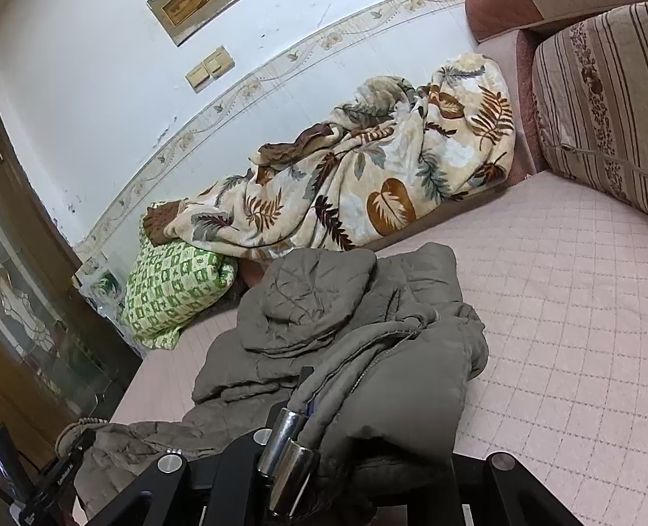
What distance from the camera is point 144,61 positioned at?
0.840 m

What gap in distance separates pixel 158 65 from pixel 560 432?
1.367 m

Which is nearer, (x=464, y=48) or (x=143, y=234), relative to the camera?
(x=464, y=48)

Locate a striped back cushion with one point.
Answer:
(641,96)

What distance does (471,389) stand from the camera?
298 millimetres

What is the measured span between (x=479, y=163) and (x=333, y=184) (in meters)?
0.337

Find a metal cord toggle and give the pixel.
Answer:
(288,457)

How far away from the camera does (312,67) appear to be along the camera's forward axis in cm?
84.1

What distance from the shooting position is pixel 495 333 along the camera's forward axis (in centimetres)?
34.2

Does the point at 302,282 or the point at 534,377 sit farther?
the point at 302,282

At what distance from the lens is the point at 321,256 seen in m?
0.563

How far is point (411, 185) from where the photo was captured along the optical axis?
636 mm

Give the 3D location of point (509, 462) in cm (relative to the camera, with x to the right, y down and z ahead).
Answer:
(4.7, 4.9, 5.6)

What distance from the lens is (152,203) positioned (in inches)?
40.51

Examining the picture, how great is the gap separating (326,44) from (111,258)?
1.225 meters

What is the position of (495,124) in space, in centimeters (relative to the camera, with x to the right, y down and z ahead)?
(37.6, -32.0, 57.6)

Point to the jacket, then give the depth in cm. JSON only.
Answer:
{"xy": [336, 320], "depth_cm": 42.1}

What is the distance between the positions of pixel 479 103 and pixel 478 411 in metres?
0.647

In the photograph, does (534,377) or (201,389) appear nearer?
(534,377)

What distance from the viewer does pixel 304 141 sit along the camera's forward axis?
0.794m
